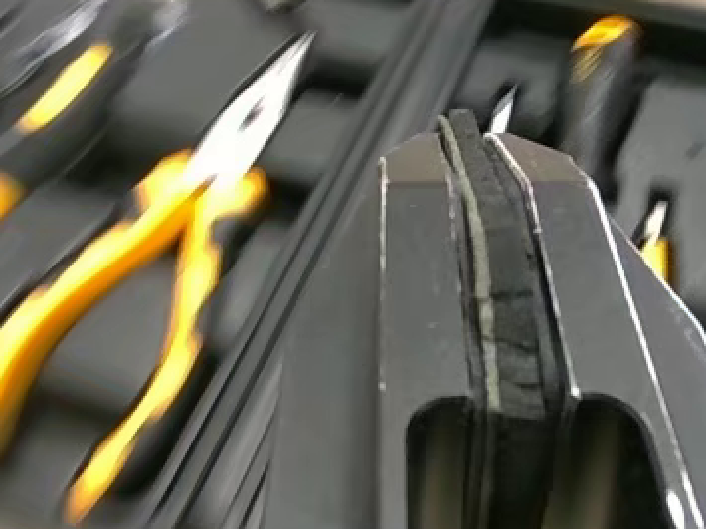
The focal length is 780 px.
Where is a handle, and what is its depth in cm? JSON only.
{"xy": [136, 438], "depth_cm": 18.3}
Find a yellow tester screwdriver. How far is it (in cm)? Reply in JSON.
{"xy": [193, 193], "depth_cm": 22.8}
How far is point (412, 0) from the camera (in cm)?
29.6
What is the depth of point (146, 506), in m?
0.172
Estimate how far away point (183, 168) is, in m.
0.235
